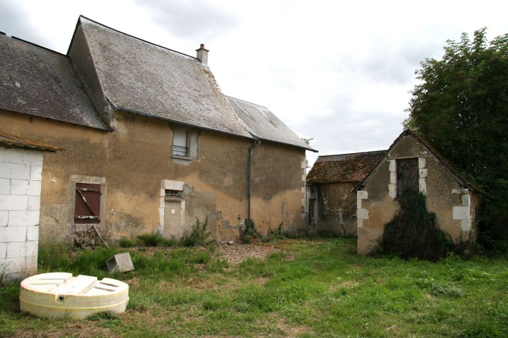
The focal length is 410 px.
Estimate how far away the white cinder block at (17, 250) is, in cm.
714.1
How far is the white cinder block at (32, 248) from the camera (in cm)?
735.9
